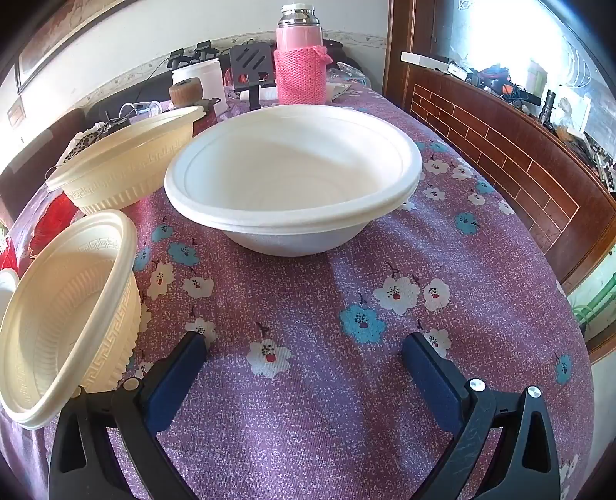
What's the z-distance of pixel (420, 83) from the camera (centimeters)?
78.4 cm
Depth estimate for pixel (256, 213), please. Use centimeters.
8.2 cm
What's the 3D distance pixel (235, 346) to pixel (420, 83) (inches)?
50.7 in
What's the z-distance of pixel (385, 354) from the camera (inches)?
4.1 in
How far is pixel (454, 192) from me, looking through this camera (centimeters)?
17.7 cm
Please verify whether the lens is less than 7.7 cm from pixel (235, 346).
no
